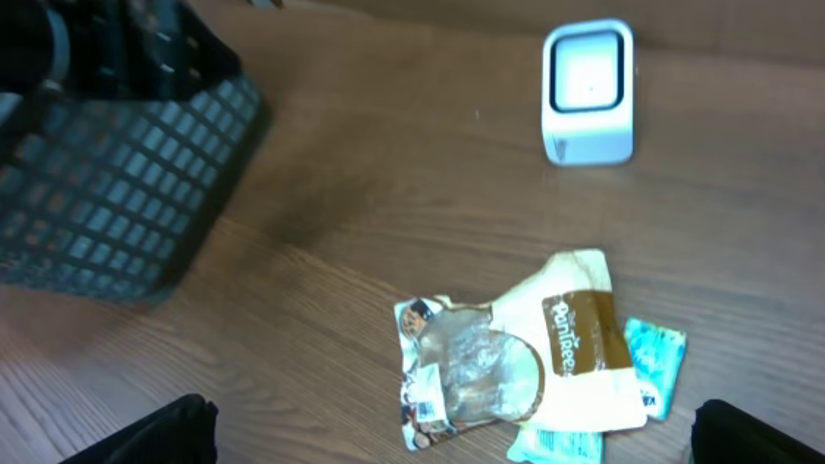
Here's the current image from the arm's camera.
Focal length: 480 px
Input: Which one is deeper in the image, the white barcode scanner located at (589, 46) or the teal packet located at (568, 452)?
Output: That's the white barcode scanner.
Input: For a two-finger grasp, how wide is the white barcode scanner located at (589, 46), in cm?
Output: It's about 8.5 cm across.
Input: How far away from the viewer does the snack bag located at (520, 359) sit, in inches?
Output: 16.0 in or so.
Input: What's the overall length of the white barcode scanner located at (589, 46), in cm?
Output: 14.0 cm, roughly.
